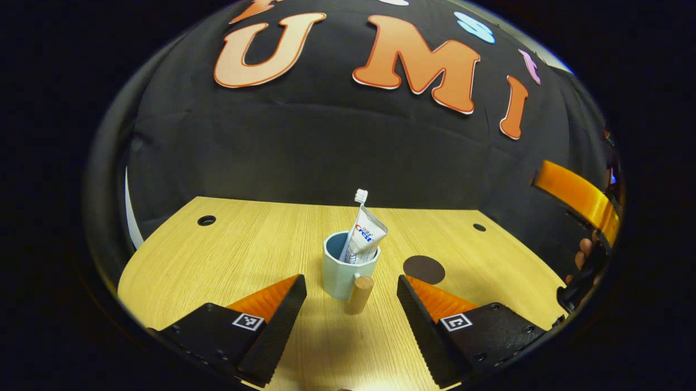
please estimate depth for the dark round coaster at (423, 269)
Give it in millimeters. Depth: 329 millimeters.
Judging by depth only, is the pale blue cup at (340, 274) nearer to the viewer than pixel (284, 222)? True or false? true
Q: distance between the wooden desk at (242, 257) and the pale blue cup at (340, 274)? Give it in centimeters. That's roughly 23.1 centimeters.
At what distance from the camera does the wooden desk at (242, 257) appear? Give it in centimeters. Somewhere near 30.4 centimeters.
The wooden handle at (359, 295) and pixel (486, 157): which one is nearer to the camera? The wooden handle at (359, 295).
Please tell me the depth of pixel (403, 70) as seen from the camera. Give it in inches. 13.5 inches.
